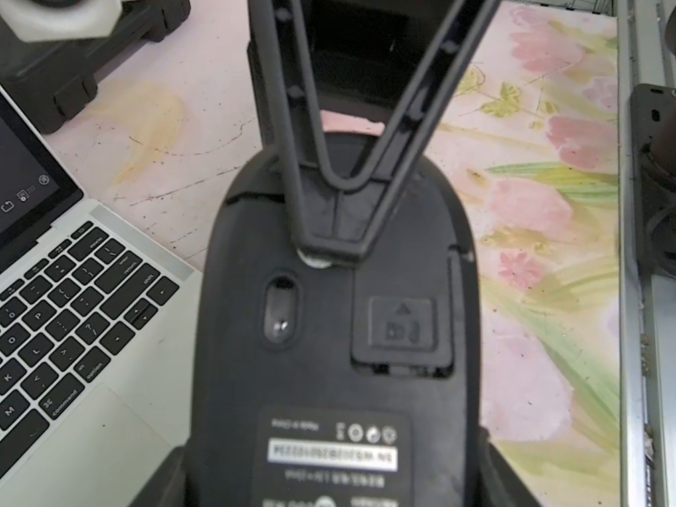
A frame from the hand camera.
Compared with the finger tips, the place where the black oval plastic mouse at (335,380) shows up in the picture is higher.
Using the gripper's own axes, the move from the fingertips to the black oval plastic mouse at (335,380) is 0 centimetres to the right, 3 centimetres up and 1 centimetre back.
